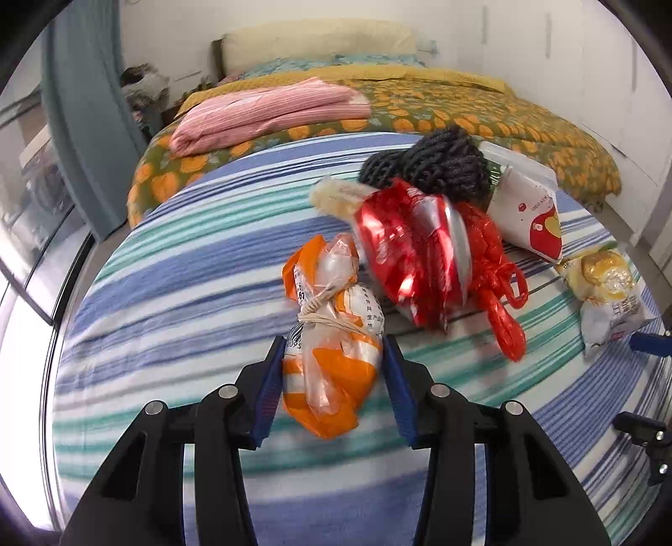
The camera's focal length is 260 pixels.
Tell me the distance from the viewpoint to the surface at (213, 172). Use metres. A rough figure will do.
0.31 metres
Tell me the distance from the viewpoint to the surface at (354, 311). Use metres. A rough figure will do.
0.12 metres
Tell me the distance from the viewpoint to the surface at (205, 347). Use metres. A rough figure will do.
0.14 metres
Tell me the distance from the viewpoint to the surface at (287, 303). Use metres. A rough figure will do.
0.16 metres
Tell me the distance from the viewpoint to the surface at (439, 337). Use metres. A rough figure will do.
0.14 metres
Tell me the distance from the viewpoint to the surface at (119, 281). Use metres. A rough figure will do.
0.19 metres
